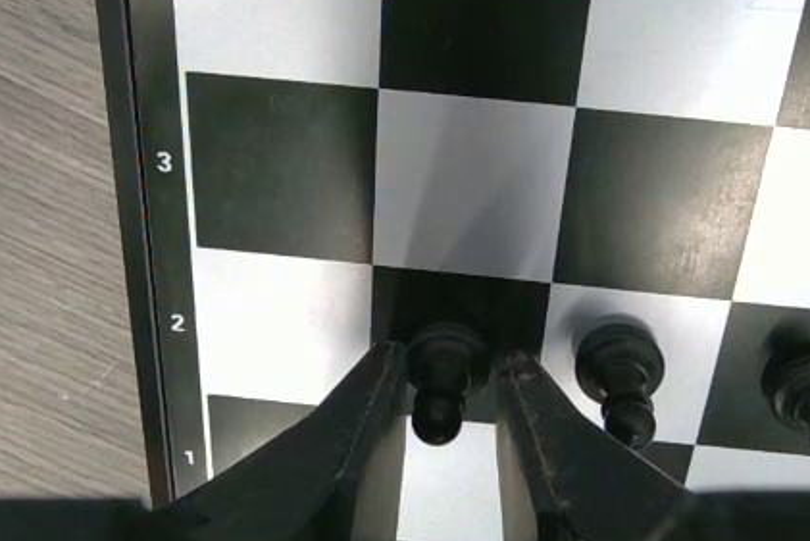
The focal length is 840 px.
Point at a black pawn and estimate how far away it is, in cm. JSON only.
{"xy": [618, 357], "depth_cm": 14.7}
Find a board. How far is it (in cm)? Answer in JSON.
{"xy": [735, 66], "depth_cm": 12.7}
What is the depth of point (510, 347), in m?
0.152
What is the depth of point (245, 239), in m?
0.147
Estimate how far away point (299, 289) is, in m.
0.150
